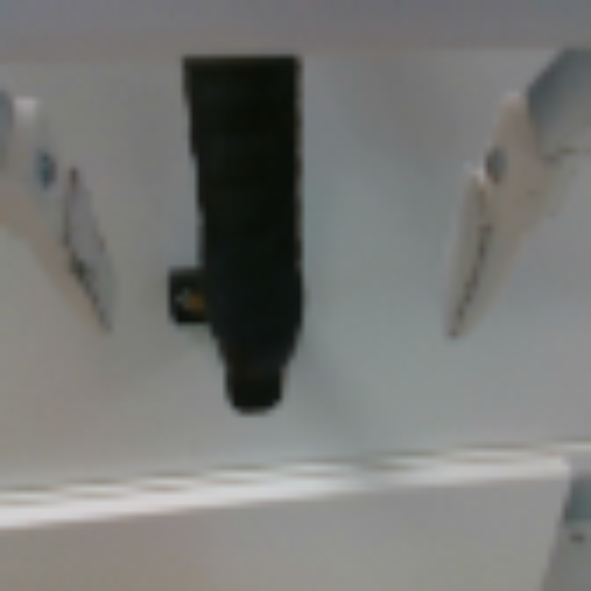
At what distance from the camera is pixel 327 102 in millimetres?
268

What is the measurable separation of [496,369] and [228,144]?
0.203 meters

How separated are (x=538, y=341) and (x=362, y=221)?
110 millimetres

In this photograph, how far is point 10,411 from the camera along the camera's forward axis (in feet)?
1.048

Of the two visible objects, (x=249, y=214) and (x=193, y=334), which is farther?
(x=193, y=334)

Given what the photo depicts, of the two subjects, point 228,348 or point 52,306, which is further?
point 52,306

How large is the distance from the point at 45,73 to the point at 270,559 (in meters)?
0.249

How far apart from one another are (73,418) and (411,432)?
0.517 ft

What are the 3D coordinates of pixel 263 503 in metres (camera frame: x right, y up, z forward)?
(-0.018, -0.098, 0.351)

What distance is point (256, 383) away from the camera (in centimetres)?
24.2

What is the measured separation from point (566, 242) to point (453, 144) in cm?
7.3

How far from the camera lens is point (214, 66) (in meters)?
0.184

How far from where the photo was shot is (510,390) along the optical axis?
1.169 ft

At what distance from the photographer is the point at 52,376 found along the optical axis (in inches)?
12.34

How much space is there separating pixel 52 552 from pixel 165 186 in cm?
18.5

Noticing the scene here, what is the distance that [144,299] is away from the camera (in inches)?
11.80

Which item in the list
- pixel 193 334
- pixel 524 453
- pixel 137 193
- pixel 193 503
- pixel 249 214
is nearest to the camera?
pixel 249 214

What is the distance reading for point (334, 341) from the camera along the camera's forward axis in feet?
1.066

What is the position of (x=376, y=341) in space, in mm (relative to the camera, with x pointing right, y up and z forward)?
(33, -20, 328)

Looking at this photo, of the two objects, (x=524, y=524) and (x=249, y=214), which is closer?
(x=249, y=214)

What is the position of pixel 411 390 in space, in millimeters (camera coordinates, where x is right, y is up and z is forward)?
(51, -44, 347)

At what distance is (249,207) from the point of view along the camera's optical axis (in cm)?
20.2

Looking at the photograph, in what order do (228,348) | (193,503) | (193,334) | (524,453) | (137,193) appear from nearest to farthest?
(228,348)
(137,193)
(193,334)
(193,503)
(524,453)
